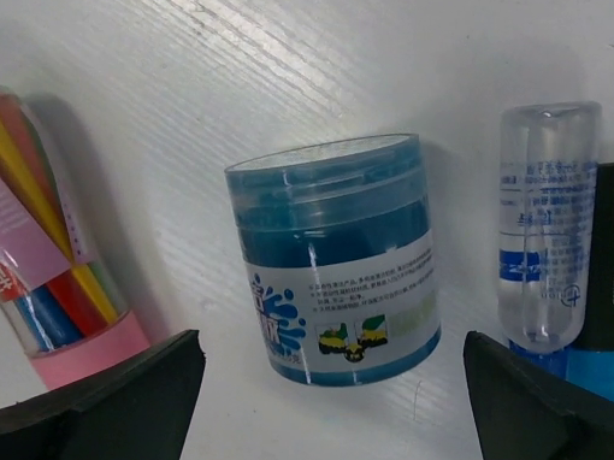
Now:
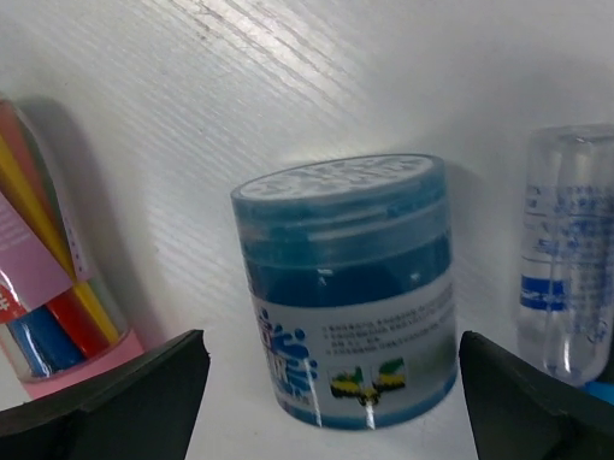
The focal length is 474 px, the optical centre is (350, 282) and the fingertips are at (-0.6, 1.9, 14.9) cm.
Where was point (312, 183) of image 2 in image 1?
[300, 158]
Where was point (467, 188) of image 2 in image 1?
[445, 166]
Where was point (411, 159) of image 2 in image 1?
[390, 137]
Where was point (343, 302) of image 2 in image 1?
[328, 262]
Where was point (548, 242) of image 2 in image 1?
[521, 215]
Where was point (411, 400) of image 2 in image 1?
[393, 356]
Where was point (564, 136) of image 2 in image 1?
[530, 111]
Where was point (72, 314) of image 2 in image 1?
[71, 295]
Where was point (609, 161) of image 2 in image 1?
[575, 135]
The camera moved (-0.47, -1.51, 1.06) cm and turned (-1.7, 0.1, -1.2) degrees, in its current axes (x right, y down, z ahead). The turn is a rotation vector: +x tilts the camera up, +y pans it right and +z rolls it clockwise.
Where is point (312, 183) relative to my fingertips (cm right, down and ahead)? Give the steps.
In image 1: (300, 158)
Lens distortion: small
Corrected for the turn = (300, 158) rotated by (1.7, -0.1, 1.2) degrees = (302, 142)
Parallax in y = 142 - 183 = -41 px
Pixels from centre = 142 - 282 = -140 px
Depth = (focal length * move down - pixels from centre * move ahead) / parallax = (474 * (-1.51) - (-140) * 1.06) / (-41) = (-715.74 - (-148.4)) / (-41) = -567.34 / (-41) = 13.8 cm
Right of the camera = (x - centre x) * depth / focal length = (312 - 350) * 13.8 / 474 = -1.1 cm
Down from the camera = (y - centre y) * depth / focal length = (183 - 282) * 13.8 / 474 = -2.9 cm
Offset = (right, down, depth) - fingertips = (-1.1, -2.9, 13.8) - (-0.6, 1.9, 14.9) = (-0.5, -4.8, -1.1) cm
If I closed now, would that point be between the fingertips? no
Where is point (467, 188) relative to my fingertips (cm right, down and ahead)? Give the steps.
In image 1: (445, 166)
Lens distortion: small
Corrected for the turn = (445, 166) rotated by (1.7, -0.1, 1.2) degrees = (447, 153)
Parallax in y = 153 - 188 = -35 px
Pixels from centre = 153 - 282 = -129 px
Depth = (focal length * move down - pixels from centre * move ahead) / parallax = (474 * (-1.51) - (-129) * 1.06) / (-35) = (-715.74 - (-136.74)) / (-35) = -579 / (-35) = 16.5 cm
Right of the camera = (x - centre x) * depth / focal length = (467 - 350) * 16.5 / 474 = 4.1 cm
Down from the camera = (y - centre y) * depth / focal length = (188 - 282) * 16.5 / 474 = -3.3 cm
Offset = (right, down, depth) - fingertips = (4.1, -3.3, 16.5) - (-0.6, 1.9, 14.9) = (4.7, -5.2, 1.6) cm
If I closed now, would that point be between the fingertips? no
